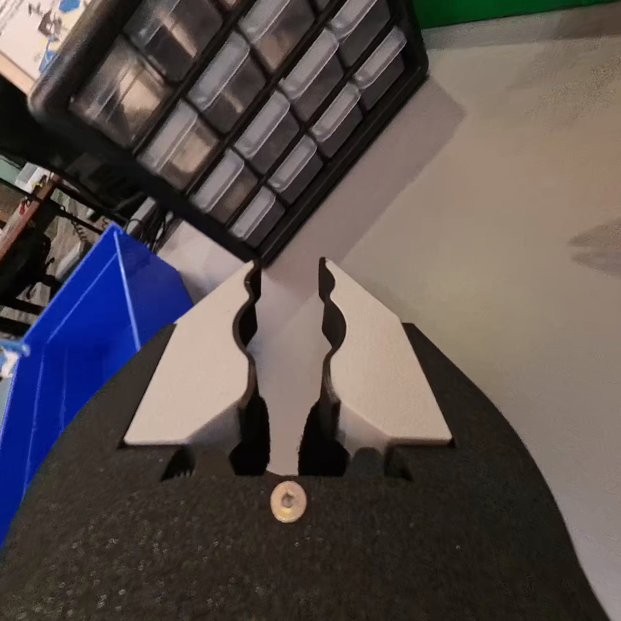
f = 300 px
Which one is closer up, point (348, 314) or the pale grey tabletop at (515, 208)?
Point (348, 314)
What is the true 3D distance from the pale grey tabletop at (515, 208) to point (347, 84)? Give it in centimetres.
About 18.0 cm
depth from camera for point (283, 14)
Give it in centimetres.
About 20.5 cm
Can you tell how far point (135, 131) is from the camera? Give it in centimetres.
About 19.7 cm
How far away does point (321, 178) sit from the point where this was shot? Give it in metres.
About 0.295 m
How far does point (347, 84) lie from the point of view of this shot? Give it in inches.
About 10.2 in
